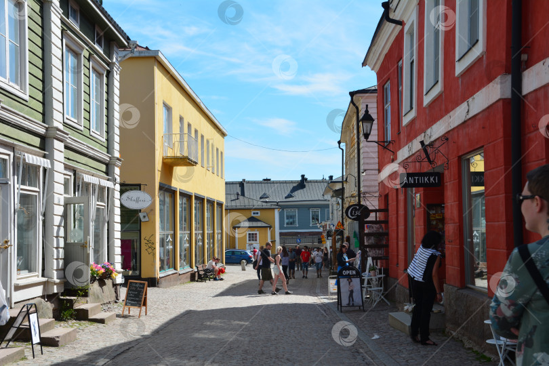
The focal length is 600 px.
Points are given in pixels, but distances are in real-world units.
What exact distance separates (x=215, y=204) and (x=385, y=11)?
21184mm

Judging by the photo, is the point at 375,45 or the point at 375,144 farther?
the point at 375,144

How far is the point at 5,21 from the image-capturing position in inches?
373

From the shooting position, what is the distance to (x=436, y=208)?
1195cm

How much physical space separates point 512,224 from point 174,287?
1719 cm

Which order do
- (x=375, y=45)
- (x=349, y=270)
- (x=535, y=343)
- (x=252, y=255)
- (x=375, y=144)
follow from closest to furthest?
1. (x=535, y=343)
2. (x=349, y=270)
3. (x=375, y=45)
4. (x=375, y=144)
5. (x=252, y=255)

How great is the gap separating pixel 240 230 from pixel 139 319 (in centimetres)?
4799

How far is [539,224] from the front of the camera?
274 cm

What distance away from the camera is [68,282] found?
11.8 metres

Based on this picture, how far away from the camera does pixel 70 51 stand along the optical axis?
1271 centimetres

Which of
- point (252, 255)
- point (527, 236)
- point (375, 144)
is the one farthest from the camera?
point (252, 255)

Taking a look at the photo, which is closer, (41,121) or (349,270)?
(41,121)

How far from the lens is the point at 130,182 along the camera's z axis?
70.7ft

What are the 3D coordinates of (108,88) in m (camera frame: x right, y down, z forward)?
(-4.21, -2.40, 15.24)

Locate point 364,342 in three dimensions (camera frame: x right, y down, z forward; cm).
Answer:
(138, 243, 915)

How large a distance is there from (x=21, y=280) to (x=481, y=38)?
8.04m

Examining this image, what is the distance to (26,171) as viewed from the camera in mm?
10312

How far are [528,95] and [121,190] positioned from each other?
1704 centimetres

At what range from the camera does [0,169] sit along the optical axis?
30.6 feet

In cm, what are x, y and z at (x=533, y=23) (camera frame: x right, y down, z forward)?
(286, -176, 664)

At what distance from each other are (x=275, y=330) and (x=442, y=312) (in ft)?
9.45

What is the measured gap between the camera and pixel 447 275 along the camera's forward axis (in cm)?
993

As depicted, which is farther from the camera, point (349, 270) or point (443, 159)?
point (349, 270)
